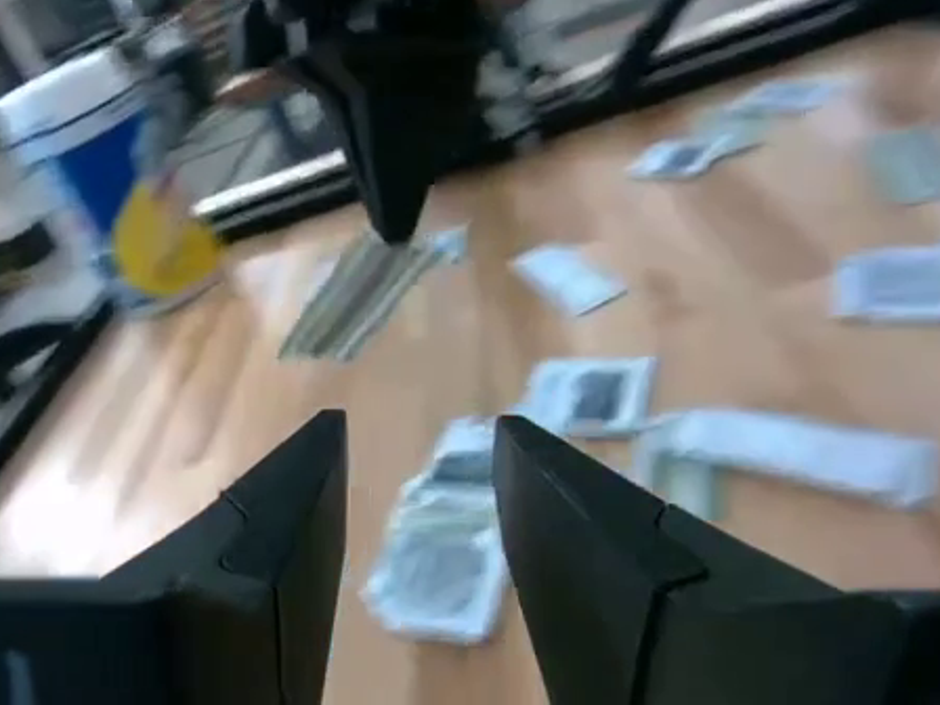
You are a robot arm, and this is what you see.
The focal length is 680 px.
Along the approach direction, how far must the gripper still advance to reach the thin white packet at pixel column 573, row 286? Answer: 0.313 m.
For alignment with the thin white packet at pixel column 573, row 286, would you move the gripper left or right? Answer: Right.
